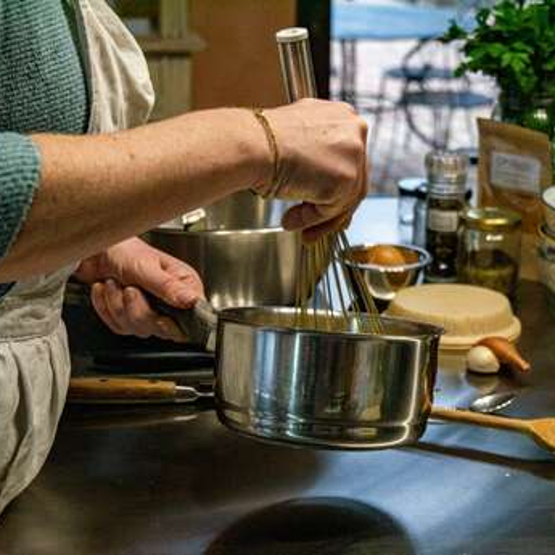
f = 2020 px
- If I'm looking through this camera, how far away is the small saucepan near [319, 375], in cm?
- The small saucepan near [319, 375] sits about 155.2 cm away.
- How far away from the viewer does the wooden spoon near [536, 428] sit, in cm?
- About 171.2 cm.
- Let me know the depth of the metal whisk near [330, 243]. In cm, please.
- Somewhere near 167.3 cm.
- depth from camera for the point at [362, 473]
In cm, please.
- Depth: 167.5 cm.
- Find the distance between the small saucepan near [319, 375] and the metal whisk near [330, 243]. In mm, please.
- approx 159 mm
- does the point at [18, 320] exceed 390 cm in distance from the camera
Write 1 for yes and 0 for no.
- 0
